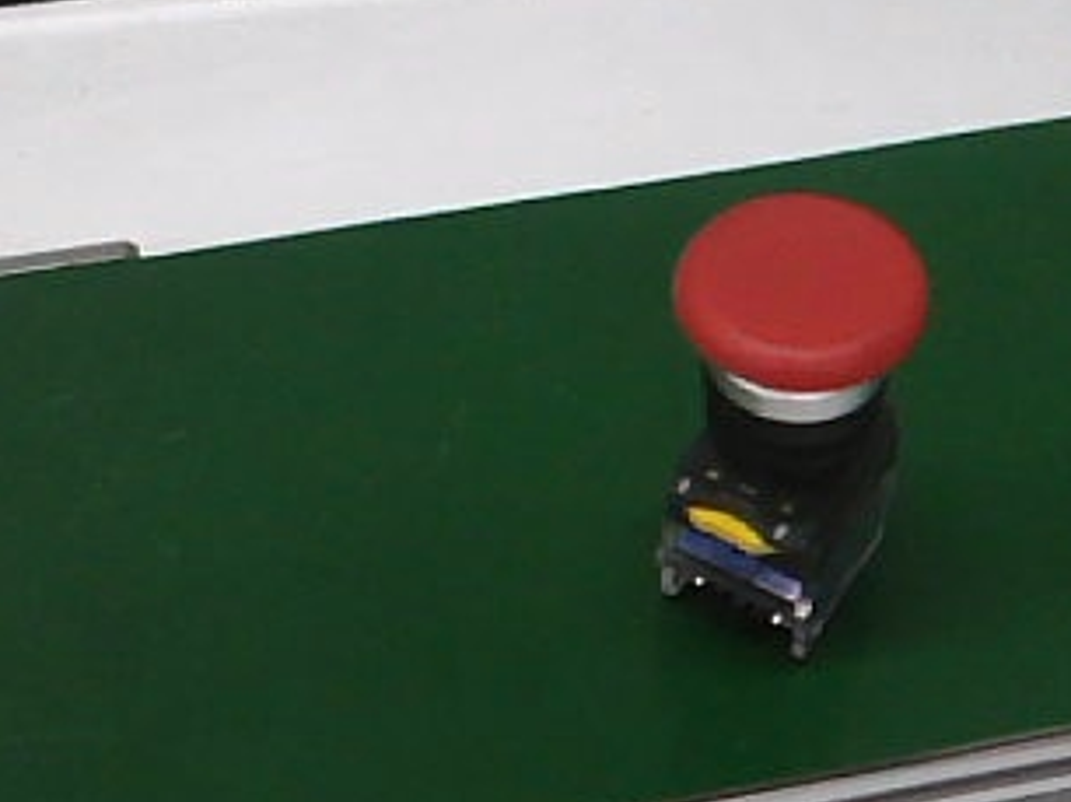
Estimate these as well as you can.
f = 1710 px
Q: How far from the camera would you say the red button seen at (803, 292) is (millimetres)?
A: 249 mm
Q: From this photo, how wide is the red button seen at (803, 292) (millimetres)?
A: 37 mm
